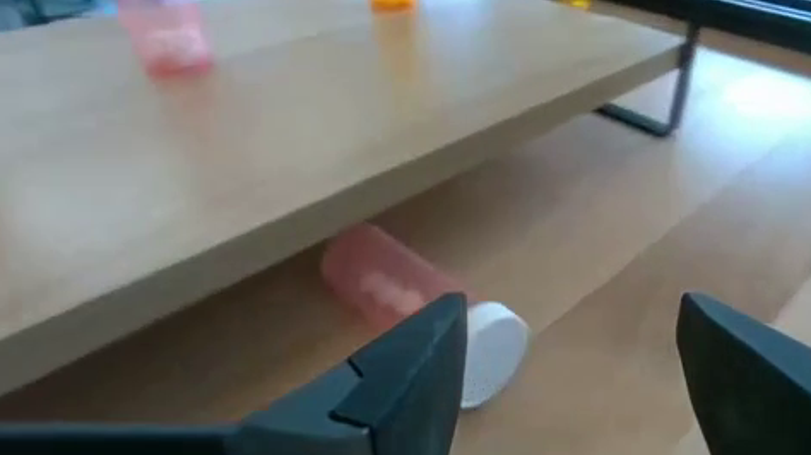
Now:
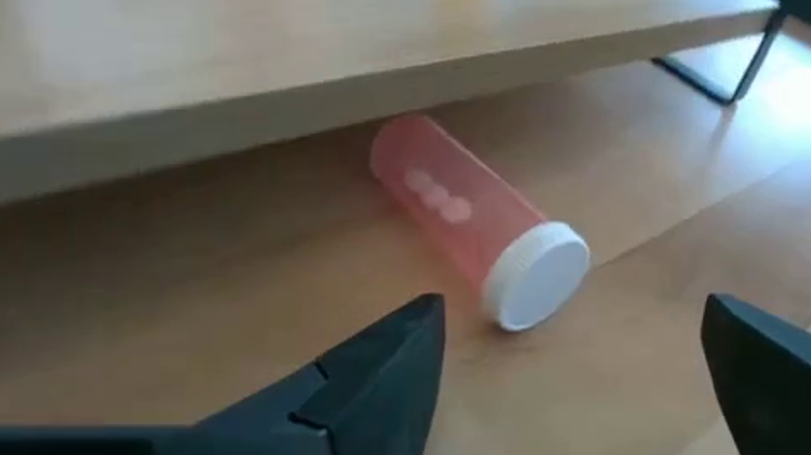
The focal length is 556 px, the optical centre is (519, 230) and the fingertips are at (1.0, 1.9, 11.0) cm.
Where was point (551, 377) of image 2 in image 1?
[511, 445]
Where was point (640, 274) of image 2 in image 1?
[589, 325]
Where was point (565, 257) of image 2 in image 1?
[499, 335]
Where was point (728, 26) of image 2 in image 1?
[642, 71]
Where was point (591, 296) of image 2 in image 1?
[541, 360]
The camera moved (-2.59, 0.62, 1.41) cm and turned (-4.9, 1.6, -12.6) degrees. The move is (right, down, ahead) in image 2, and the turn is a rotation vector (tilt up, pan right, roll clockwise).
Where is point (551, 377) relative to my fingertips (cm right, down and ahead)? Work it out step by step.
Match in image 1: (511, 445)
Lens distortion: small
With the camera's turn undone = (511, 445) rotated by (4.9, -1.6, 12.6) degrees = (456, 384)
Shift in x = 456 − 551 = -95 px
Pixels from centre = 456 − 519 = -63 px
Depth = (focal length × move right − pixels from centre × move ahead) / shift = (556 × (-2.59) − (-63) × 1.41) / (-95) = (-1440.04 − (-88.83)) / (-95) = -1351.21 / (-95) = 14.2 cm
Right of the camera = (x − centre x) × depth / focal length = (551 − 519) × 14.2 / 556 = 0.8 cm
Down from the camera = (y − centre y) × depth / focal length = (377 − 230) × 14.2 / 556 = 3.8 cm
Offset = (right, down, depth) − fingertips = (0.8, 3.8, 14.2) − (1.0, 1.9, 11.0) = (-0.2, 1.9, 3.2) cm
Between the fingers? no
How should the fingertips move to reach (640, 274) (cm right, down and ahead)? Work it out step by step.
Match in image 1: (589, 325)
Lens distortion: small
With the camera's turn undone = (589, 325) rotated by (4.9, -1.6, 12.6) degrees = (556, 288)
Shift in x = 556 − 640 = -84 px
Pixels from centre = 556 − 519 = 37 px
Depth = (focal length × move right − pixels from centre × move ahead) / shift = (556 × (-2.59) − 37 × 1.41) / (-84) = (-1440.04 − 52.17) / (-84) = -1492.21 / (-84) = 17.8 cm
Right of the camera = (x − centre x) × depth / focal length = (640 − 519) × 17.8 / 556 = 3.9 cm
Down from the camera = (y − centre y) × depth / focal length = (274 − 230) × 17.8 / 556 = 1.4 cm
Offset = (right, down, depth) − fingertips = (3.9, 1.4, 17.8) − (1.0, 1.9, 11.0) = (2.9, -0.5, 6.8) cm
Between the fingers? no
